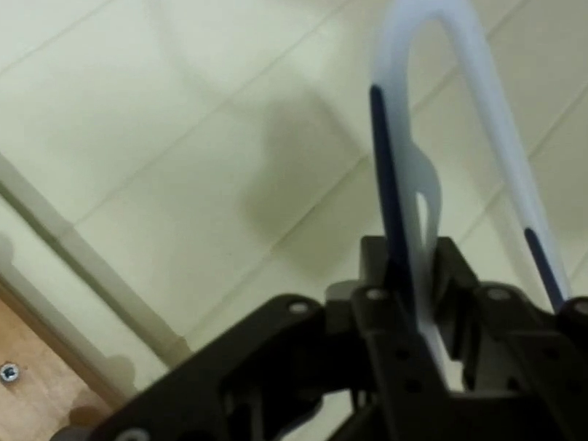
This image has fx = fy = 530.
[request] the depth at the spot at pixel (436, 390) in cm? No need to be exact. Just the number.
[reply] 9
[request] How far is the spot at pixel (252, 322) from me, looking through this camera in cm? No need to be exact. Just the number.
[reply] 12
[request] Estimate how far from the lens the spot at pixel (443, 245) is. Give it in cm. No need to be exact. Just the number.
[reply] 16
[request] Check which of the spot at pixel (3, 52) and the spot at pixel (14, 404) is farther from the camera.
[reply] spot at pixel (3, 52)
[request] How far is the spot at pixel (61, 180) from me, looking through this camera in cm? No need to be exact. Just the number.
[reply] 28
